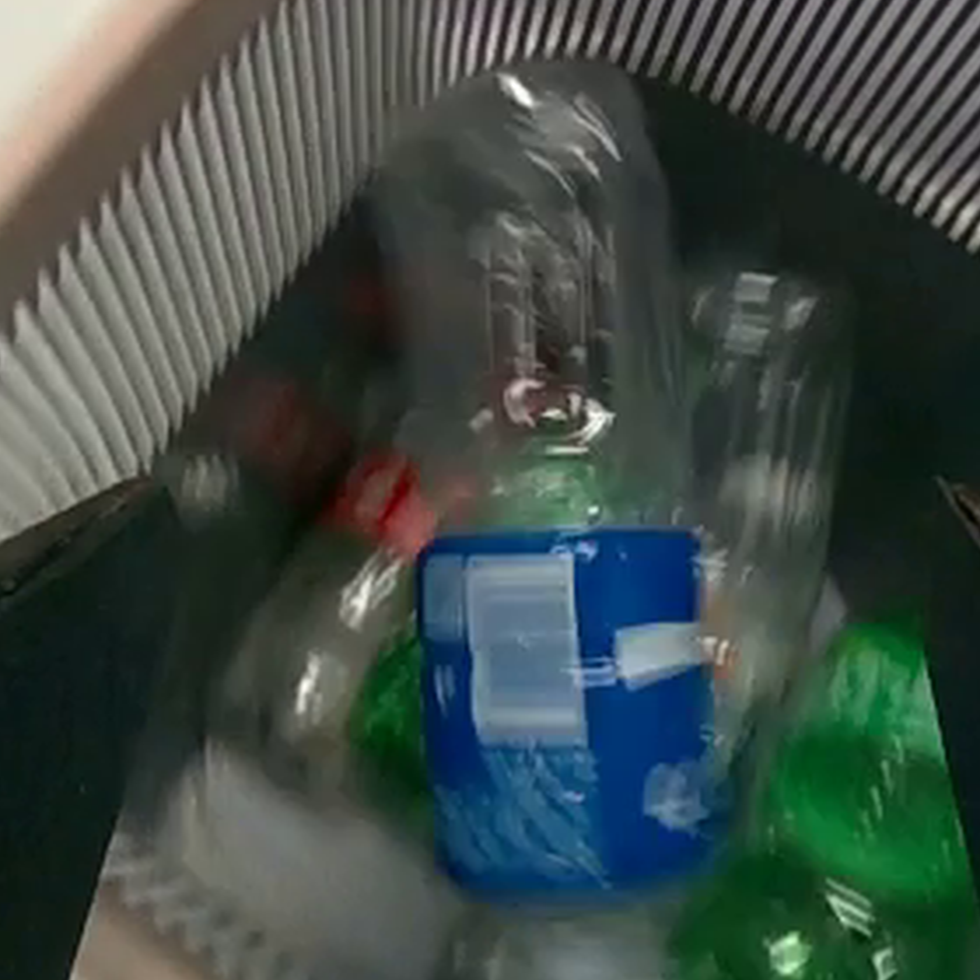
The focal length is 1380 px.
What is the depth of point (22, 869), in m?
0.112
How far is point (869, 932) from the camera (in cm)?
28.4
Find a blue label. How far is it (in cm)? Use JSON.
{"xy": [568, 684], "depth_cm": 29.1}
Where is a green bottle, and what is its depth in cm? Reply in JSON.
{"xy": [824, 946], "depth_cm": 28.3}
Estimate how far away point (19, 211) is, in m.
0.192
